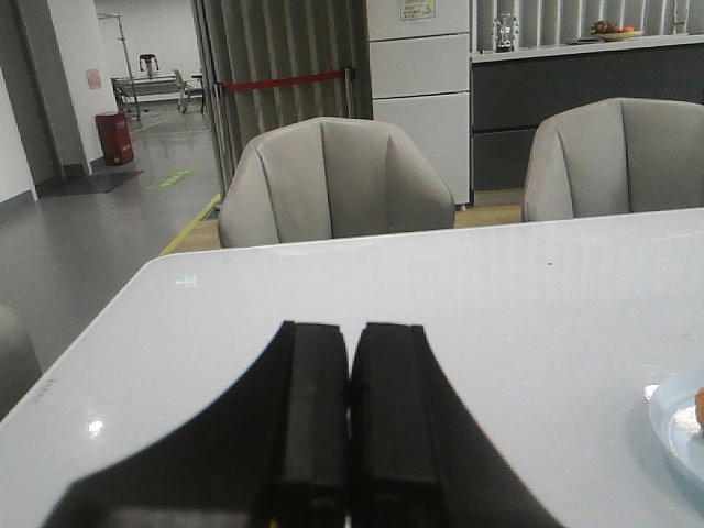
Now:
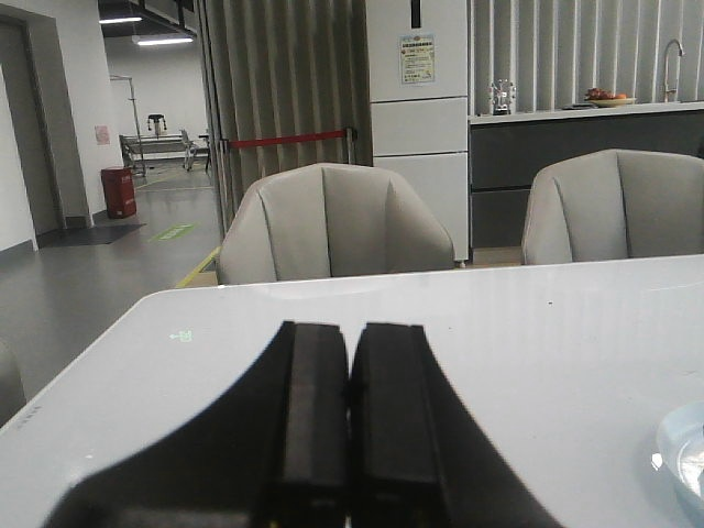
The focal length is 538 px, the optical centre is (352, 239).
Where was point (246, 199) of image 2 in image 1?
[245, 156]
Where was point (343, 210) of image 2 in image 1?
[343, 165]
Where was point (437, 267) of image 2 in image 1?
[437, 226]
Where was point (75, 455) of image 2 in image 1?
[92, 429]
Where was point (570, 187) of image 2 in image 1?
[572, 139]
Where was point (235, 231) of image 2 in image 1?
[235, 189]
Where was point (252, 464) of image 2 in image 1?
on the gripper
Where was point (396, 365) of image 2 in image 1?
on the gripper
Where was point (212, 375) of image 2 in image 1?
[220, 344]
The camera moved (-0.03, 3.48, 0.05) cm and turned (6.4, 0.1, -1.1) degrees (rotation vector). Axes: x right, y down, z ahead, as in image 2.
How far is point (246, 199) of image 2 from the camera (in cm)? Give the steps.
Match in image 1: (245, 156)
Lens distortion: small
With the camera's turn undone = (245, 156) rotated by (-6.4, -0.1, 1.1) degrees = (246, 215)
Disparity in y = 215 - 199 = 16 px
Pixels from centre = 215 - 239 = -24 px
Depth = (focal length · move down - pixels from centre · move ahead) / disparity = (538 · 3.48 - (-24) · 0.05) / 16 = (1872.24 - (-1.2)) / 16 = 1873.44 / 16 = 117.1 cm
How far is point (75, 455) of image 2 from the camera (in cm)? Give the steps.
Match in image 1: (92, 429)
Lens distortion: small
With the camera's turn undone = (92, 429) rotated by (-6.4, -0.1, 1.1) degrees = (74, 494)
Disparity in y = 494 - 455 = 39 px
Pixels from centre = 494 - 239 = 255 px
Depth = (focal length · move down - pixels from centre · move ahead) / disparity = (538 · 3.48 - 255 · 0.05) / 39 = (1872.24 - 12.75) / 39 = 1859.49 / 39 = 47.7 cm
